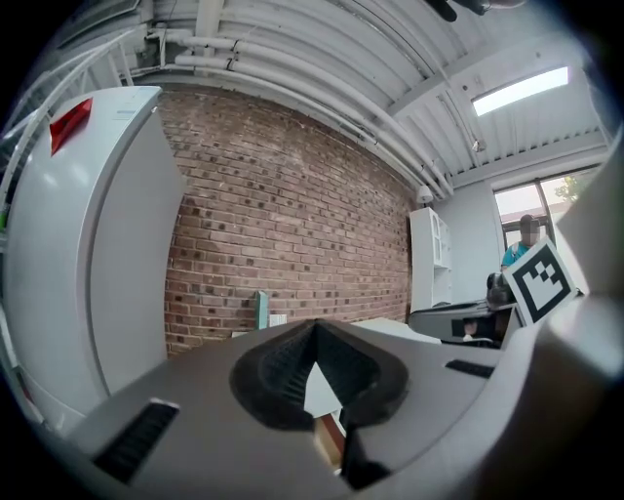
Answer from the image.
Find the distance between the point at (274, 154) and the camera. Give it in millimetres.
890 mm from the camera.
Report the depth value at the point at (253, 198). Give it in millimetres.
That's 811 mm.
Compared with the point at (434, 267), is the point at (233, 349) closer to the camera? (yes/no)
Yes.
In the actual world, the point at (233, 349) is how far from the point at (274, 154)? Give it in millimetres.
roughly 1111 mm
